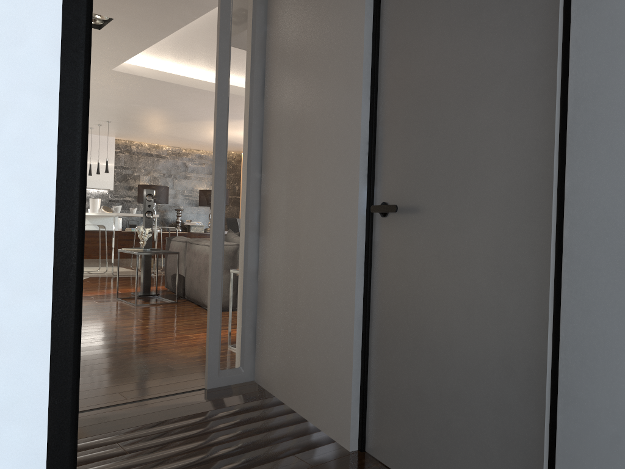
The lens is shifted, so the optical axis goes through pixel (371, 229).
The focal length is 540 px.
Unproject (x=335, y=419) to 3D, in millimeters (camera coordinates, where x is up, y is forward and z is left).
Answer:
(-793, 2242, 152)

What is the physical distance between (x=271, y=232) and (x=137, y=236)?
28.2ft

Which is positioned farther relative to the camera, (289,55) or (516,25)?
(289,55)

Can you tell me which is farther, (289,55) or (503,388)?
(289,55)

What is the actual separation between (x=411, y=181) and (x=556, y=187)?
0.79 meters

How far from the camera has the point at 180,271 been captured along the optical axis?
626 centimetres

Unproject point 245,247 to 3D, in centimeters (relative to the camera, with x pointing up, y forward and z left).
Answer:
(-10, 302, 71)

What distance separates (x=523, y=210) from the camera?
1492mm

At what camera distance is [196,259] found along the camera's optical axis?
568 cm

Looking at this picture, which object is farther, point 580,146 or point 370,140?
point 370,140

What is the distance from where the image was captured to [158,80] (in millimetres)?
6162

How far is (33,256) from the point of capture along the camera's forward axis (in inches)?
16.5

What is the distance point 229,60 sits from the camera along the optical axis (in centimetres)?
292

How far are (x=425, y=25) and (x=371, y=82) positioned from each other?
35 centimetres

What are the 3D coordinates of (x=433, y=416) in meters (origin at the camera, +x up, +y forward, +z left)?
(-0.63, 1.79, -0.20)

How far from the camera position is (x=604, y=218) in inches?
40.0

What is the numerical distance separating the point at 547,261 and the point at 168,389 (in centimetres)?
224

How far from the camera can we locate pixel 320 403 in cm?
236

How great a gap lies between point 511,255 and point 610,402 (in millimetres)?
582

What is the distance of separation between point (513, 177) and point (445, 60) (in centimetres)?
52

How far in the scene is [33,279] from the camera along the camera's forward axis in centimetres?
42

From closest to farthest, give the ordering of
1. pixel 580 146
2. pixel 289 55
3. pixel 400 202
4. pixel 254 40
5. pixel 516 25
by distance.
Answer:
1. pixel 580 146
2. pixel 516 25
3. pixel 400 202
4. pixel 289 55
5. pixel 254 40

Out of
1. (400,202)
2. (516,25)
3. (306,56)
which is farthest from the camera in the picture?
(306,56)
